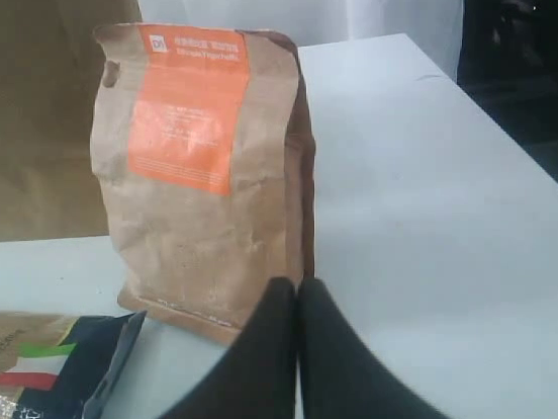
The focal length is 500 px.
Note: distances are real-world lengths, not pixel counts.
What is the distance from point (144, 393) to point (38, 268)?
164 millimetres

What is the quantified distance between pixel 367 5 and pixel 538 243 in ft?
1.738

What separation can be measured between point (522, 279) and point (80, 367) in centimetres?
28.7

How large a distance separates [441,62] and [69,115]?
0.659 m

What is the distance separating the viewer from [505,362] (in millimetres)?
292

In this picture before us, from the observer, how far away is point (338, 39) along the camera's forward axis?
2.601 ft

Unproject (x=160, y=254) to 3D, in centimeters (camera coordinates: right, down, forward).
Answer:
(-7.5, 2.8, 32.1)

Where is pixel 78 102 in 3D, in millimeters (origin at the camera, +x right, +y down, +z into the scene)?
(-143, -76, 356)

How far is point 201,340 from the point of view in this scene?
1.118 feet

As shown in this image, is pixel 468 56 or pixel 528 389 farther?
pixel 468 56

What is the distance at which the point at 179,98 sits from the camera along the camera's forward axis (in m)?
0.271

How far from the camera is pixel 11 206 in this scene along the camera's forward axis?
0.421 meters

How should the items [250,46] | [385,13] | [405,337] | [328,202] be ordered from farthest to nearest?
1. [385,13]
2. [328,202]
3. [405,337]
4. [250,46]

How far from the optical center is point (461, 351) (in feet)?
0.987

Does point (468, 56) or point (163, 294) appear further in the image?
point (468, 56)

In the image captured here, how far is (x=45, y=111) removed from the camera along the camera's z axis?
360 millimetres

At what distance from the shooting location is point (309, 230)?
1.018 feet

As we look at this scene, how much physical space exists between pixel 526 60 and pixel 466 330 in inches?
78.83

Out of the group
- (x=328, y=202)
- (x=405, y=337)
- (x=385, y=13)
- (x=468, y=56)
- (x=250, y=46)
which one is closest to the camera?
(x=250, y=46)

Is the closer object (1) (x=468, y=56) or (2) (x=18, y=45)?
(2) (x=18, y=45)

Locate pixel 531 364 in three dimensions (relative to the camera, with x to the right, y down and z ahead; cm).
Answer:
(14.4, 8.8, 29.0)

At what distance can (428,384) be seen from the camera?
0.943 feet
